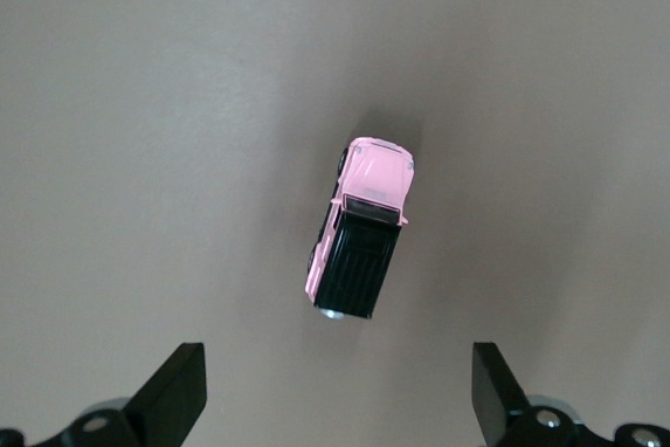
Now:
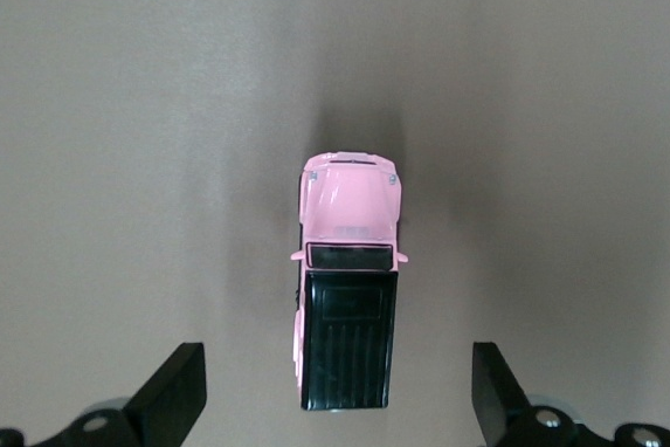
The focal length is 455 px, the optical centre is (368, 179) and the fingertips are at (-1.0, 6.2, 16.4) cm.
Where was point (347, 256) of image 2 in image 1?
[368, 210]
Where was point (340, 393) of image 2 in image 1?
[343, 300]
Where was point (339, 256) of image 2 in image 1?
[363, 208]
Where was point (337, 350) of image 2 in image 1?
[349, 270]
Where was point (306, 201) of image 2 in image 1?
[349, 166]
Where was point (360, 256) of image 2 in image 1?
[377, 212]
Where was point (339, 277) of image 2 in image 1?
[362, 221]
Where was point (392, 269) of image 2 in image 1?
[398, 224]
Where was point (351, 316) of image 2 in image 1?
[364, 248]
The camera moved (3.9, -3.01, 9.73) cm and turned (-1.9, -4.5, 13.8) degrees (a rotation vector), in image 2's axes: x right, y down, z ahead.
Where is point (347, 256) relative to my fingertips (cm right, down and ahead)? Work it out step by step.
Match in image 1: (368, 210)
Lens distortion: small
Without the rotation = (368, 210) rotated by (1.9, 4.5, -13.8) degrees = (409, 190)
Parallax in y = 190 - 256 = -66 px
Pixels from centre = 190 - 179 = 11 px
Depth = (focal length * move down - pixels from centre * move ahead) / parallax = (455 * (-3.01) - 11 * 9.73) / (-66) = (-1369.55 - 107.03) / (-66) = -1476.58 / (-66) = 22.4 cm
Right of the camera = (x - centre x) * depth / focal length = (347 - 368) * 22.4 / 455 = -1.0 cm
Down from the camera = (y - centre y) * depth / focal length = (256 - 179) * 22.4 / 455 = 3.8 cm
Offset = (right, down, depth) - fingertips = (-1.0, 3.8, 22.4) - (-1.0, 6.2, 16.4) = (0.0, -2.4, 6.0) cm
Between the fingers? no
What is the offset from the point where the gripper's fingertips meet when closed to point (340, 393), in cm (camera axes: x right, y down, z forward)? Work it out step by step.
Match in image 1: (343, 300)
Lens distortion: small
Without the rotation = (343, 300) rotated by (1.9, 4.5, -13.8) degrees = (406, 282)
Parallax in y = 282 - 393 = -111 px
Pixels from centre = 282 - 179 = 103 px
Depth = (focal length * move down - pixels from centre * move ahead) / parallax = (455 * (-3.01) - 103 * 9.73) / (-111) = (-1369.55 - 1002.19) / (-111) = -2371.74 / (-111) = 21.4 cm
Right of the camera = (x - centre x) * depth / focal length = (340 - 368) * 21.4 / 455 = -1.3 cm
Down from the camera = (y - centre y) * depth / focal length = (393 - 179) * 21.4 / 455 = 10.1 cm
Offset = (right, down, depth) - fingertips = (-1.3, 10.1, 21.4) - (-1.0, 6.2, 16.4) = (-0.3, 3.9, 5.0) cm
Between the fingers? no
